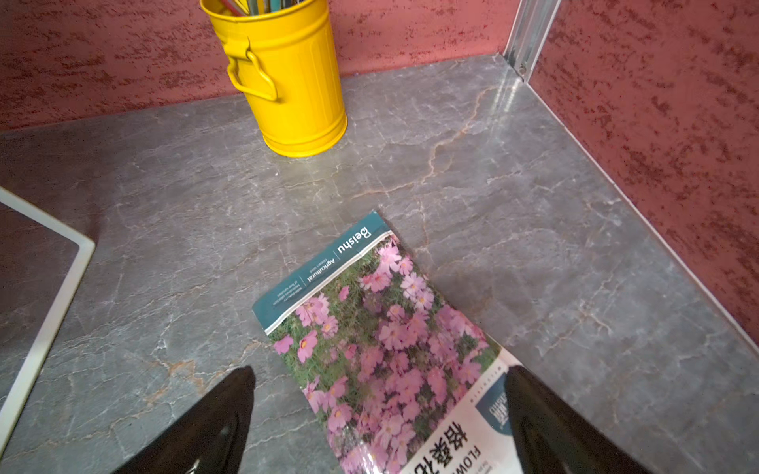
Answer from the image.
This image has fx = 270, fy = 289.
Q: What left-right shift would put the TCP in line with the seed bag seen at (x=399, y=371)? I need it in cm.
A: Right: 1.4 cm.
